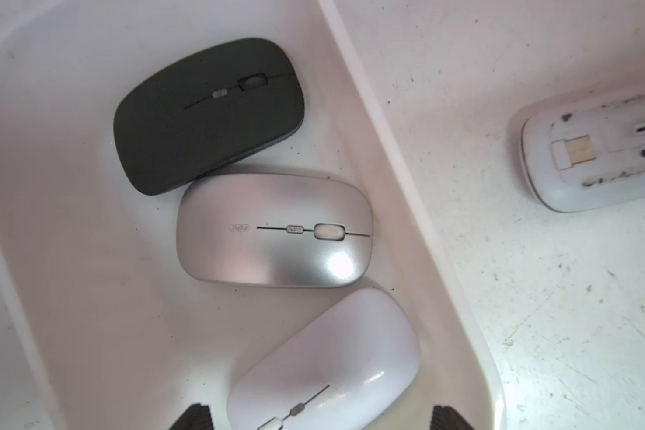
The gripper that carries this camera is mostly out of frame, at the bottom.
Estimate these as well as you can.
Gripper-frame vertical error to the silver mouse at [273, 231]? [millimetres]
up by 31
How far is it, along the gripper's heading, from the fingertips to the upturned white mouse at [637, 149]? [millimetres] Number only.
94
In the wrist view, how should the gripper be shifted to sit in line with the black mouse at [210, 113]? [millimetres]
left by 65 and up by 81
